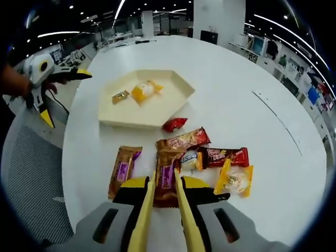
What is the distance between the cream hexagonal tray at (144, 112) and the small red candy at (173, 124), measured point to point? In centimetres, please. 7.1 centimetres.
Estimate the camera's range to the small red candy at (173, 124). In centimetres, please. 18.1 centimetres.
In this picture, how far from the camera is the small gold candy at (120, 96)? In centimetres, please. 24.2 centimetres.
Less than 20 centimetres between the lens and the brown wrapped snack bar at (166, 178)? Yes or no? Yes.
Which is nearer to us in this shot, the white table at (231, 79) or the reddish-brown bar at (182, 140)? The reddish-brown bar.
